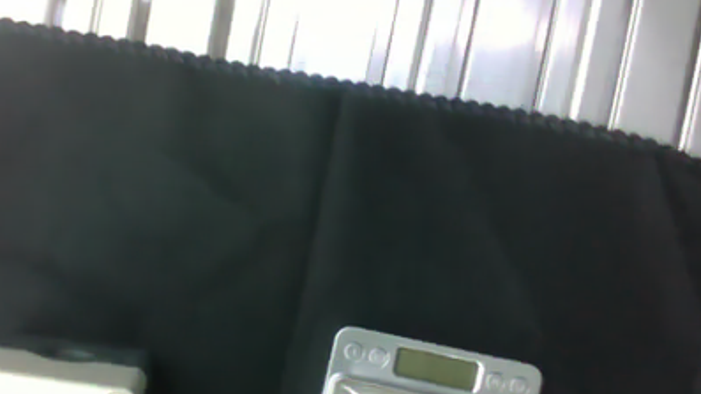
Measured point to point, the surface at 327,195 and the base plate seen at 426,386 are 10.5 centimeters apart.
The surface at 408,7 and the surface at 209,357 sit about 19.9 centimeters from each other.
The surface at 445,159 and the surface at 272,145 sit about 8.6 centimeters from each other.
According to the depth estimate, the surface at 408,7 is 40.4 centimeters from the camera.
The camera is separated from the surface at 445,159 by 40.3 centimeters.
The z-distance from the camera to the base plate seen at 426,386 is 39.2 centimeters.
